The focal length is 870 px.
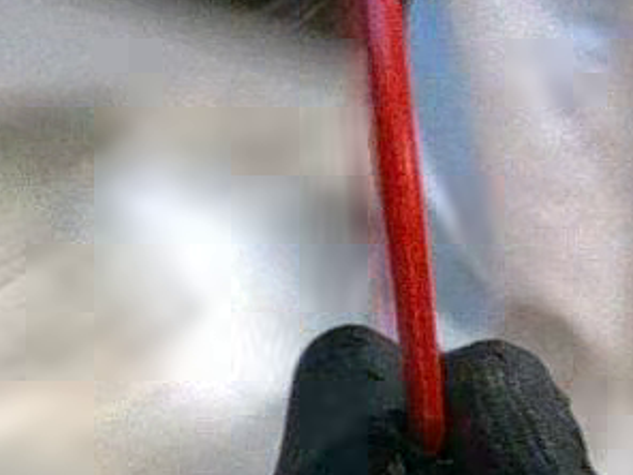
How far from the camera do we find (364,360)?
8.2 cm

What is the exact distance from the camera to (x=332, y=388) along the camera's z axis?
0.077 meters

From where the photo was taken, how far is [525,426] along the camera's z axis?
0.070 m

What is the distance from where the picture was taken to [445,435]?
0.075 meters

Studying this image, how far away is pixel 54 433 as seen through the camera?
8.99 inches

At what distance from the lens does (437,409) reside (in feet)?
0.249

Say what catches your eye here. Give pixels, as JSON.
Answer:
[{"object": "thin red hanger", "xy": [396, 200]}]

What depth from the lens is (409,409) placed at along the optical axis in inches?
3.02

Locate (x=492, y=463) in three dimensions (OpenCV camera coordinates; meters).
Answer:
(0.014, 0.018, 0.067)

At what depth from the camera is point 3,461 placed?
0.733 feet
